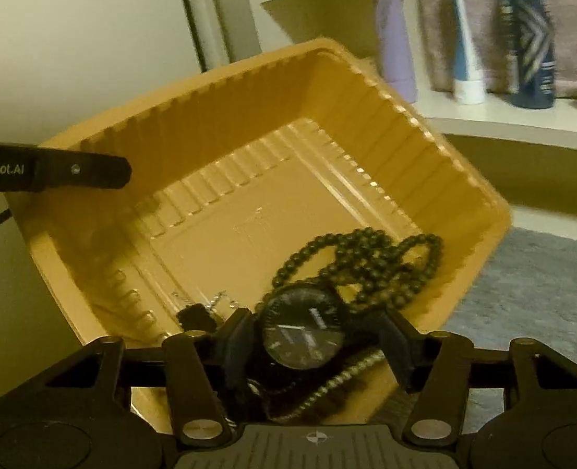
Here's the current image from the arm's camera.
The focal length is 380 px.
<question>Estimate depth: point (467,73). Use centimetres. Answer in a sentence.</question>
<answer>I'd say 27.3 cm.</answer>
<question>If you measured straight from point (98,248) to point (119,222) with a ruler, what would you get? Use centimetres. Tell me briefly.</question>
<answer>Close to 2.3 cm.</answer>
<question>Say which is more distant from the camera: point (348,204) or point (95,395). Answer in a sentence.</question>
<answer>It's point (348,204).</answer>
